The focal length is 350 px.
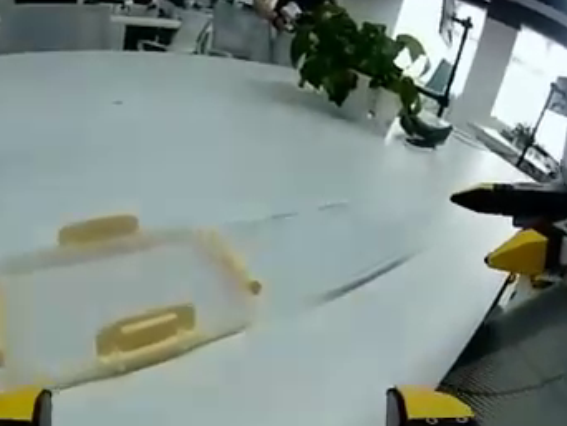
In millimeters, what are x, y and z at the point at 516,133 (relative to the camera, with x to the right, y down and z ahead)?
(3107, -1061, 3815)

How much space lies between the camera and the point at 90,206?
0.284 metres

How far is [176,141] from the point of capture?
0.457 metres

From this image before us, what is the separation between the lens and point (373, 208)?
463 mm

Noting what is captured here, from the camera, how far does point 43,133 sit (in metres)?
0.375

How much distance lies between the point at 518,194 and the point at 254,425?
12.06 inches

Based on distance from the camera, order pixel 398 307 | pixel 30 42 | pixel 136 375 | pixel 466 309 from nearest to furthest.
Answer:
pixel 136 375 → pixel 398 307 → pixel 466 309 → pixel 30 42

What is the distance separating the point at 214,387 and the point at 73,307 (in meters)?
0.105

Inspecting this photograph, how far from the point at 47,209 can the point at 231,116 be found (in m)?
0.410

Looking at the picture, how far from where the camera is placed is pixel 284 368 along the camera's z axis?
0.212 meters

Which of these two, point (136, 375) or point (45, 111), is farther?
point (45, 111)

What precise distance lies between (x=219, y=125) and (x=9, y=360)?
478 mm

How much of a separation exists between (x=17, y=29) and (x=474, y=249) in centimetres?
159.7

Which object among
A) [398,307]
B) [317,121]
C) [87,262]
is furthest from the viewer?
[317,121]

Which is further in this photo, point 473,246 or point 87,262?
point 473,246

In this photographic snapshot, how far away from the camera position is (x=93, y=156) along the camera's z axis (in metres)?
0.360

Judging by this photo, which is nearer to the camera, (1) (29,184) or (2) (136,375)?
(2) (136,375)

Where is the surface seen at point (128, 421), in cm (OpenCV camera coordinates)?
(-7.7, 10.9, 14.6)

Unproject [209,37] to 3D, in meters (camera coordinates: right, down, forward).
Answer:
(-0.622, -1.603, 2.864)

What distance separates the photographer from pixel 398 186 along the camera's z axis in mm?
576

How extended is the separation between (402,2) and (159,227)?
6.735 meters

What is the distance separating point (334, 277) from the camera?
0.309m

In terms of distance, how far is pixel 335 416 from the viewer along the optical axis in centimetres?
19.1
